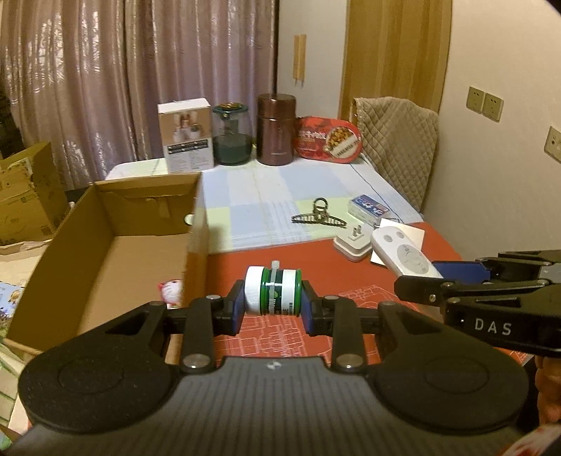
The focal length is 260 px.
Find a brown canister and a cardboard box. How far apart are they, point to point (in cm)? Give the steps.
Brown canister: pixel (275, 108), depth: about 65.0 cm
Cardboard box: pixel (186, 127), depth: about 61.1 cm
Offset across the image: about 23.6 cm
Depth offset = 65.0 - 61.1 = 3.9 cm
Straight-line distance = sqrt(offset across the image^2 + depth offset^2) = sqrt(23.6^2 + 3.9^2) = 23.9 cm
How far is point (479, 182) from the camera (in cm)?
77.6
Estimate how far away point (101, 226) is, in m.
0.417
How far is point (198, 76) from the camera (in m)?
1.308
